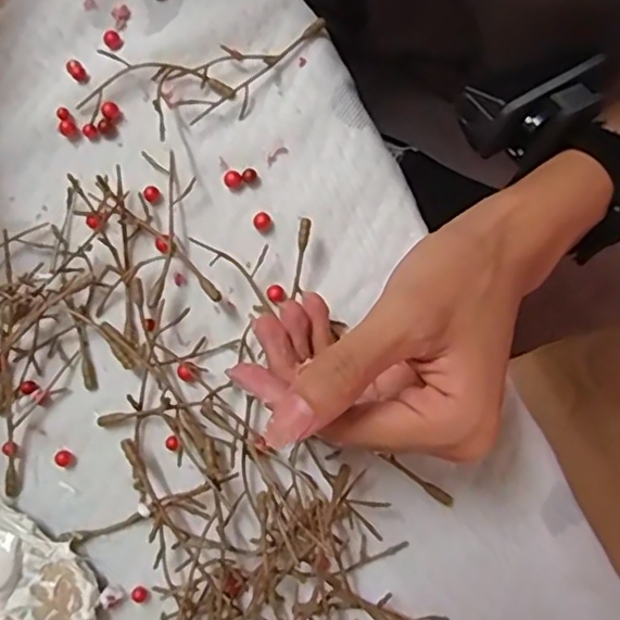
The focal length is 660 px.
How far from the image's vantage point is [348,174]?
31.6cm

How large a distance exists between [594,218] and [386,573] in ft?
0.582

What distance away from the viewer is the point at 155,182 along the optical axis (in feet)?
1.052

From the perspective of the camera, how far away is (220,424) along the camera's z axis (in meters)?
0.295

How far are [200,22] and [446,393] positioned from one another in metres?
0.225

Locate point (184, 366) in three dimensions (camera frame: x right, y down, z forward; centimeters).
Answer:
(-5.7, 2.5, 29.8)

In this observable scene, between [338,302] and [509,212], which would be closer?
[509,212]

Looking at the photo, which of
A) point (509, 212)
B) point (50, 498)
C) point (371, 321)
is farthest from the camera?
point (50, 498)

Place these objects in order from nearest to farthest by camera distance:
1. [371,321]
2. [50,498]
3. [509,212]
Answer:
[371,321] < [509,212] < [50,498]

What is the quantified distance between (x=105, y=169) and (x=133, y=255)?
4.7 centimetres

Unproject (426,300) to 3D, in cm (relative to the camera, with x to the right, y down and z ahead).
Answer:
(4.0, -0.3, 22.7)

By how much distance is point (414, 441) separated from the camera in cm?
23.3

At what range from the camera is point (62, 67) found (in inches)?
13.22

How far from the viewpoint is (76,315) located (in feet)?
0.999

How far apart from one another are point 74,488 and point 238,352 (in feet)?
0.311

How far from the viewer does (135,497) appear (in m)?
0.293

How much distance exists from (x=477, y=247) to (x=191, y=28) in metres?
0.188

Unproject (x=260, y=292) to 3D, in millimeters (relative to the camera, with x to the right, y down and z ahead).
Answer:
(-23, -8, 304)

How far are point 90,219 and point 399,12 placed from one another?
0.282 m

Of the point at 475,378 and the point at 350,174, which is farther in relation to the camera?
the point at 350,174

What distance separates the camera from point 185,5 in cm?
33.9

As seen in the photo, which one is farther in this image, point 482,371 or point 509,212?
point 509,212

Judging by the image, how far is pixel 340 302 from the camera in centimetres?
30.5
